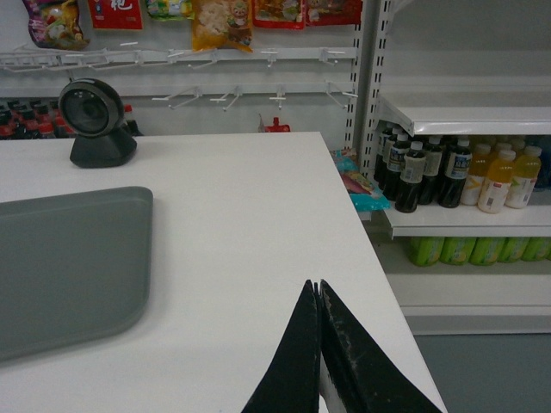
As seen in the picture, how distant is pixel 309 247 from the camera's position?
39.6cm

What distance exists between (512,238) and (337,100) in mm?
772

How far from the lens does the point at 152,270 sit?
35.9cm

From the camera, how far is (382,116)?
1094 millimetres

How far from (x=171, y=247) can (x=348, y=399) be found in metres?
0.353

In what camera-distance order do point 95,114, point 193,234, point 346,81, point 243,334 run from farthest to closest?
point 346,81
point 95,114
point 193,234
point 243,334

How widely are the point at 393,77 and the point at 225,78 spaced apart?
54.5 cm

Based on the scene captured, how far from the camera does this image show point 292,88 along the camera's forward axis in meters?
1.116

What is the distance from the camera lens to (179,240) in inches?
15.98

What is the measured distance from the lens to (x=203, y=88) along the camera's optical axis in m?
1.112

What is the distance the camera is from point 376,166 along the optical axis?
1.222 meters

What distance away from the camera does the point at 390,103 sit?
1.002m

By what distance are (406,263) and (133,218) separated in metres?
1.050

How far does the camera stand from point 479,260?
1.218 m

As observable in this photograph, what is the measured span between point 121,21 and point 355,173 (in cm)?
81.1

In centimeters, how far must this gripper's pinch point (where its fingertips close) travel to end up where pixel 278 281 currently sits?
25.1

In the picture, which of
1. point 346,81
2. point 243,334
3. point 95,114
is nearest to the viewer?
point 243,334

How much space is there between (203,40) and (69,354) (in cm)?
96.9

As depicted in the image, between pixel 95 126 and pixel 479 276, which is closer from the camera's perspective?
pixel 95 126

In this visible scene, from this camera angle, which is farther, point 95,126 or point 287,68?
point 287,68

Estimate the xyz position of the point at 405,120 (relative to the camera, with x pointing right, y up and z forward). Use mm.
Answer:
(317, 235, 881)

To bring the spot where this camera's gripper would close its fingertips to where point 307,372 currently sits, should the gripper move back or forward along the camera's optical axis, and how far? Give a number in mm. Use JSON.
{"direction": "back", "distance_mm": 35}

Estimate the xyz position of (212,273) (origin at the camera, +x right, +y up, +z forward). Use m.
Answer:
(-0.071, -0.063, 0.356)

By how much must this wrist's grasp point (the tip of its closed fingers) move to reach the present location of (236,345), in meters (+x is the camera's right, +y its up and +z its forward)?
(-0.046, -0.086, 0.180)

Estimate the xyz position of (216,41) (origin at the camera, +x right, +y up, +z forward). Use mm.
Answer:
(-191, 503, 1011)

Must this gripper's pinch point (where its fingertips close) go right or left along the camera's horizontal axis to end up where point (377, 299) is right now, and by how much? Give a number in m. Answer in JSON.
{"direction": "right", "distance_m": 0.082}
